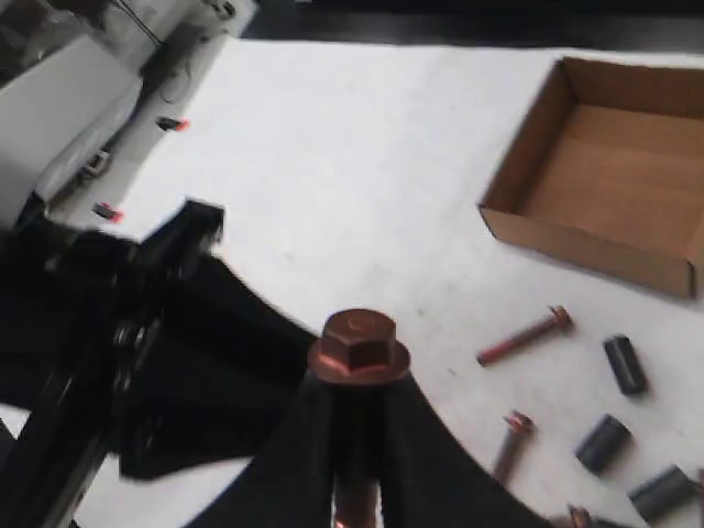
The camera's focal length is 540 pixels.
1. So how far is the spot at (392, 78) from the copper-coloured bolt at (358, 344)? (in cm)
61.5 centimeters.
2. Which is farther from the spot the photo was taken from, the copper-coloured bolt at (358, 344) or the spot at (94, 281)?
The spot at (94, 281).
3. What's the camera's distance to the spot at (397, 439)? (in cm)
8.6 centimeters.
